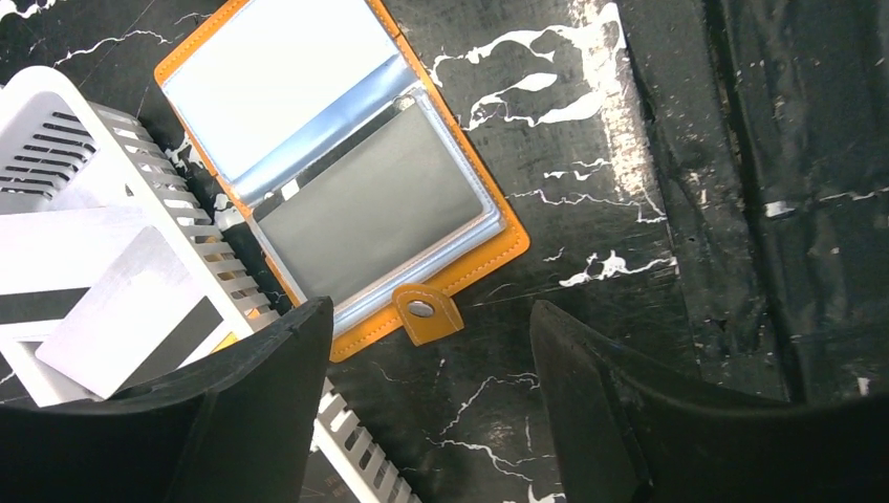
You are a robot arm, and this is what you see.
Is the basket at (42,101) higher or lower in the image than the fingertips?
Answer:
In the image, the basket at (42,101) appears higher than the fingertips.
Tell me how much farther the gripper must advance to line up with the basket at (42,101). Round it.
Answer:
I'd say 0.09 meters.
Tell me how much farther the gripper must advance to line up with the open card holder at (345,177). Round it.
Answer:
I'd say 0.06 meters.
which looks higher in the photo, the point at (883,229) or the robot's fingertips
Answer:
The point at (883,229) is higher in the photo.
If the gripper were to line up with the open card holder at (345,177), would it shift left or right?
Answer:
I'm going with left.
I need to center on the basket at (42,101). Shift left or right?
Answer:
I'm going with left.
